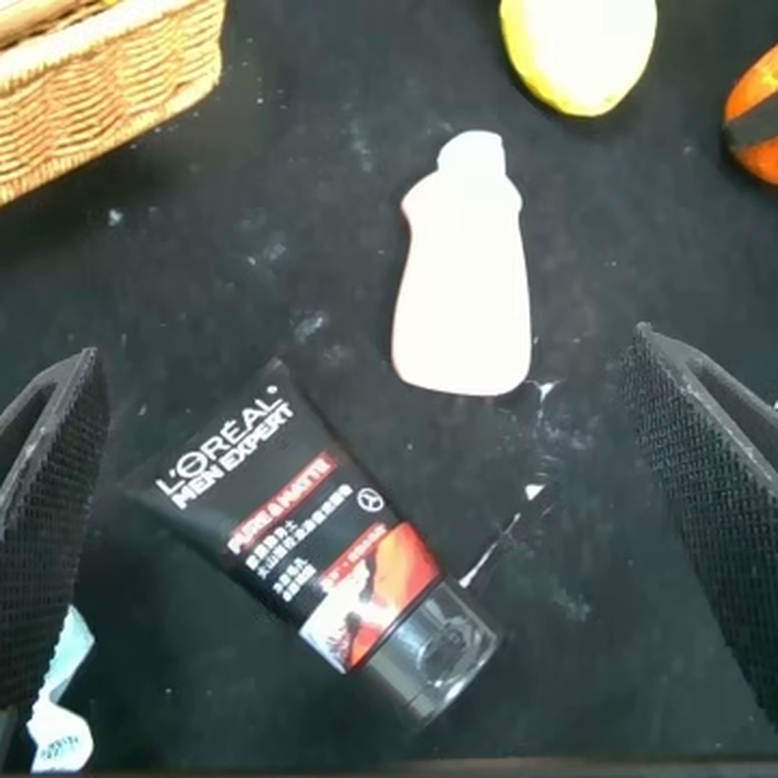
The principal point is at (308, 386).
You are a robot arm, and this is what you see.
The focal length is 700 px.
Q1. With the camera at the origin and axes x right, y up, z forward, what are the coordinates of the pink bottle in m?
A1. [0.061, 0.032, 0.270]

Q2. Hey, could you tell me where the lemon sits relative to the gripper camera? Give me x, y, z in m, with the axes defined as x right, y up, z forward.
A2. [0.121, 0.154, 0.311]

